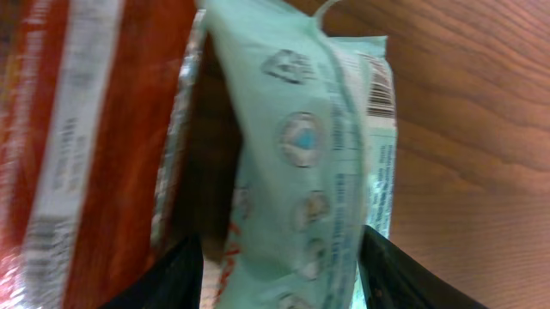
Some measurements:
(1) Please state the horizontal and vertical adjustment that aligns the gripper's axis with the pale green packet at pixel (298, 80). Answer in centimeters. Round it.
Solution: It's 1 cm right and 6 cm up.
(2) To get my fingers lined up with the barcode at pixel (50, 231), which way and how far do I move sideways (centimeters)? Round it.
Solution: Estimate: 6 cm left.
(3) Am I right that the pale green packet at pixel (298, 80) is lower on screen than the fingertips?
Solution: Nope.
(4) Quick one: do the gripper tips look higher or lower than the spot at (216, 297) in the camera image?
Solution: The gripper tips are higher in the camera image.
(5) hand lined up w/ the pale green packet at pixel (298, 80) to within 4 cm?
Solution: nope
